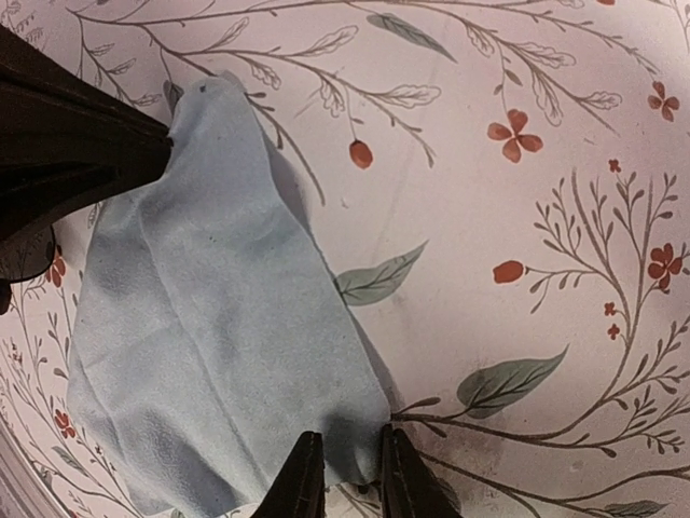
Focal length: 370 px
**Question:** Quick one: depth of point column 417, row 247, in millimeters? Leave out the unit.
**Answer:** 93

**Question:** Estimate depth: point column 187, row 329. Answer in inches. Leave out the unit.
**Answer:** 4.0

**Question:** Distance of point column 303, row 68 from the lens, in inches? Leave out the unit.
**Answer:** 3.9

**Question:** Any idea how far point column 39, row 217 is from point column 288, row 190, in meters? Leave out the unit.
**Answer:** 0.074

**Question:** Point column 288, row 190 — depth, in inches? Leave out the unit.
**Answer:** 4.0

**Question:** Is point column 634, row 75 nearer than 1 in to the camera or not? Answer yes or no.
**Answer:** No.

